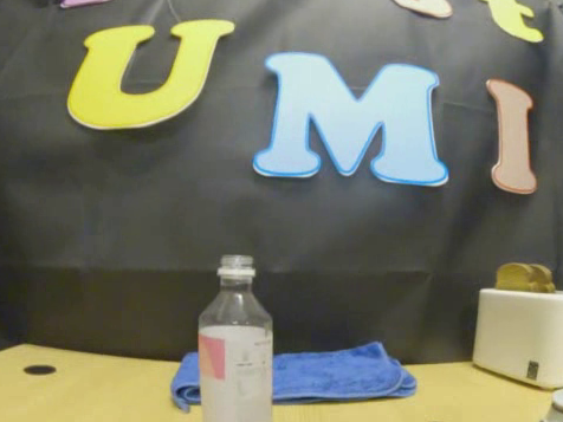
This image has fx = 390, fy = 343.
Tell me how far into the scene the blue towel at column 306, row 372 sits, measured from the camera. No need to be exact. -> About 52 cm
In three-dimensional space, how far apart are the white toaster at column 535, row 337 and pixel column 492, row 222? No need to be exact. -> About 33 cm
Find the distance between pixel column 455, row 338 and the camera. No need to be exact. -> About 65 cm
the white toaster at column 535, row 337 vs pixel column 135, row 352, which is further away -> Pixel column 135, row 352
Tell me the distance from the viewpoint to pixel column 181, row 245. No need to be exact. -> About 65 cm
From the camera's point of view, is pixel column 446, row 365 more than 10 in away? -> Yes
